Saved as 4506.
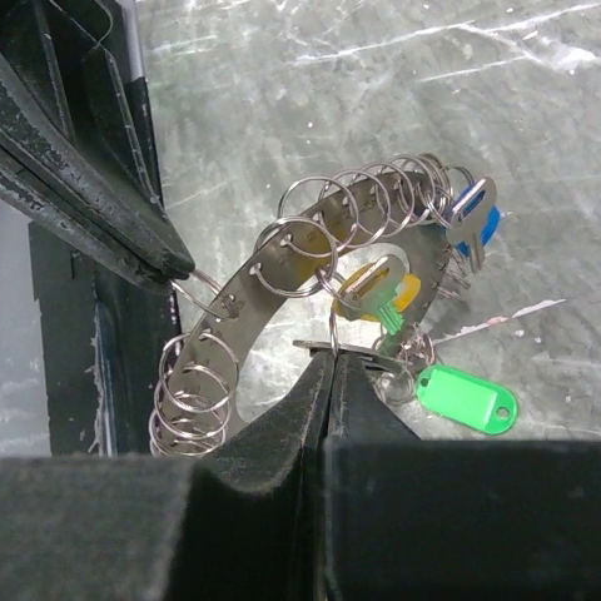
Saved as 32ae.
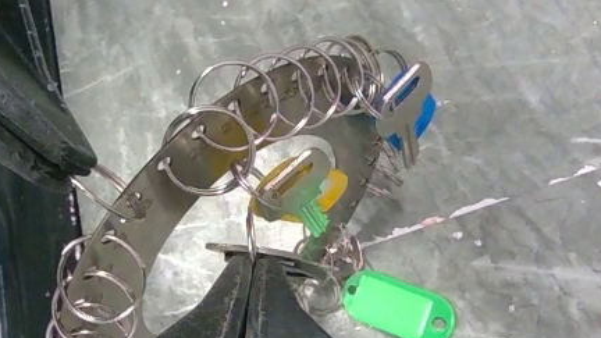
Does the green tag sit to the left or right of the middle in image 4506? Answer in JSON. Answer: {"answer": "right"}
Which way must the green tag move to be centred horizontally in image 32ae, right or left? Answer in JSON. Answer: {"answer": "left"}
